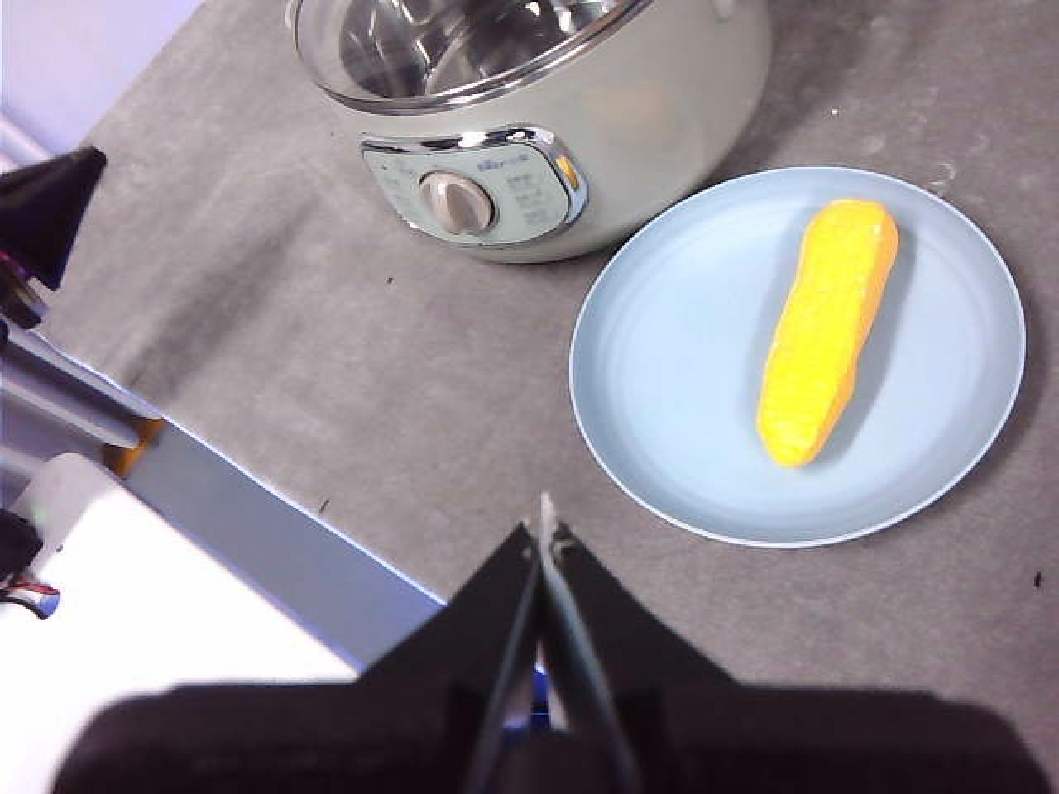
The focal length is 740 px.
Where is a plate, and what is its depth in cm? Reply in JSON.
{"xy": [662, 396], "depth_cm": 37.4}
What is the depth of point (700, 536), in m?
0.341
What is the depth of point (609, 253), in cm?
43.6
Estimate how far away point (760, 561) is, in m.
0.326
